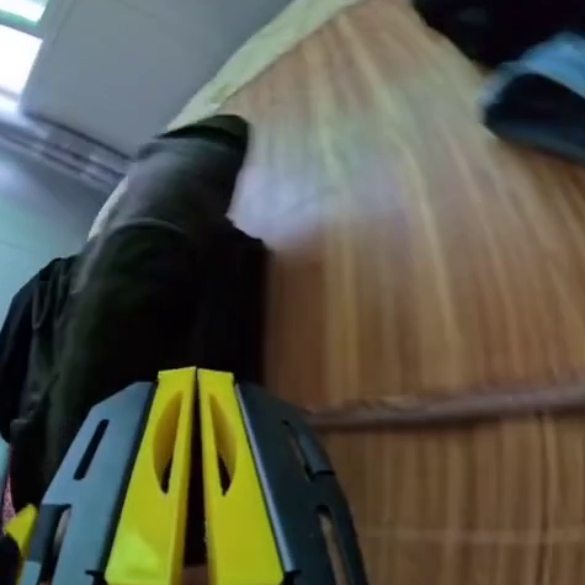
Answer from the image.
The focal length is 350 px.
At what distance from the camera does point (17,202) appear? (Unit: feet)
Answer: 5.8
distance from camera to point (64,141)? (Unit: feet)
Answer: 5.9
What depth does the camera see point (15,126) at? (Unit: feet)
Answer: 5.2
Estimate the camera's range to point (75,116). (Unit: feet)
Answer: 5.7
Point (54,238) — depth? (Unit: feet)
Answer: 6.3
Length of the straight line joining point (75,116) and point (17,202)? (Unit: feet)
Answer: 2.2
